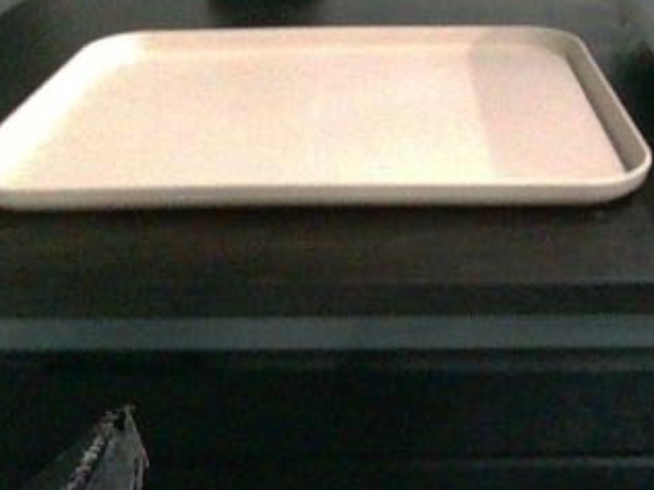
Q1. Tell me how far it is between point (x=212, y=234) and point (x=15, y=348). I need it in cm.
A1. 8.8 centimetres.

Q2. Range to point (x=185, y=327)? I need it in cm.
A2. 32.3 centimetres.

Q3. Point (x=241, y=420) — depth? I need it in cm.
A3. 33.8 centimetres.

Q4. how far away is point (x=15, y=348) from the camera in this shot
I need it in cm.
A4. 33.8 centimetres.

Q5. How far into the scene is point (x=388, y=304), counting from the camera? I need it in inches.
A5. 12.2 inches.

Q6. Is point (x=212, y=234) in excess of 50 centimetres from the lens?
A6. No.

